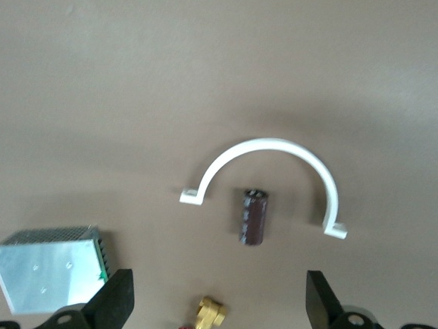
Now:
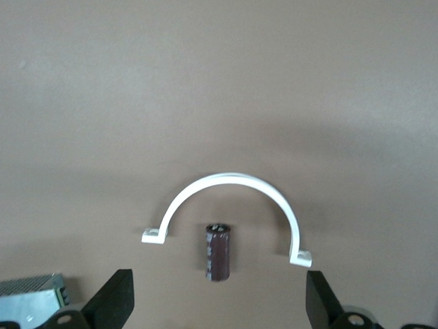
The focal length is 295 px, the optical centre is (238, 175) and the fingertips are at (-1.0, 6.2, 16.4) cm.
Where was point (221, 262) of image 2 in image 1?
[256, 227]
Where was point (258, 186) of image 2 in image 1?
[300, 153]
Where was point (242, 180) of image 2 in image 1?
[284, 146]
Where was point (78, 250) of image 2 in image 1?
[115, 205]
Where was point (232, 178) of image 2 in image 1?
[274, 144]
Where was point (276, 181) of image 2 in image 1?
[318, 150]
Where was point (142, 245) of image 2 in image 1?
[179, 204]
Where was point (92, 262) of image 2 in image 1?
[128, 218]
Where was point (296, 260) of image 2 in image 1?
[331, 231]
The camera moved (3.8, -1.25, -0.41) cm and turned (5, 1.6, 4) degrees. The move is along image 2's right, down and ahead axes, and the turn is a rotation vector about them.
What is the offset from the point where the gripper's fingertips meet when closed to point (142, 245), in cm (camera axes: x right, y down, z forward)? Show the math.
Match in image 1: (179, 204)
Lens distortion: small
Without the rotation = (179, 204) rotated by (-5, -1.6, -4) degrees = (173, 235)
Shift in x = 173 - 142 = 31 px
Pixels from centre = 173 - 238 = -65 px
Depth = (focal length * move right - pixels from centre * move ahead) / shift = (295 * 3.8 - (-65) * (-0.41)) / 31 = (1121 - 26.65) / 31 = 1094.35 / 31 = 35.3 cm
Right of the camera = (x - centre x) * depth / focal length = (142 - 238) * 35.3 / 295 = -11.5 cm
Down from the camera = (y - centre y) * depth / focal length = (245 - 175) * 35.3 / 295 = 8.4 cm
From the fingertips = (right, down, depth) - fingertips = (-11.5, 8.4, 35.3) - (-1.0, 6.2, 16.4) = (-10.5, 2.2, 18.9) cm
Between the fingers? no
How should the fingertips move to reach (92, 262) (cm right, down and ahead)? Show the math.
Match in image 1: (128, 218)
Lens distortion: small
Without the rotation = (128, 218) rotated by (-5, -1.6, -4) degrees = (121, 253)
Shift in x = 121 - 92 = 29 px
Pixels from centre = 121 - 238 = -117 px
Depth = (focal length * move right - pixels from centre * move ahead) / shift = (295 * 3.8 - (-117) * (-0.41)) / 29 = (1121 - 47.97) / 29 = 1073.03 / 29 = 37.0 cm
Right of the camera ≈ -18.6 cm
Down from the camera ≈ 11.0 cm
From the fingertips = (right, down, depth) - fingertips = (-18.6, 11.0, 37.0) - (-1.0, 6.2, 16.4) = (-17.6, 4.8, 20.6) cm
Between the fingers? no
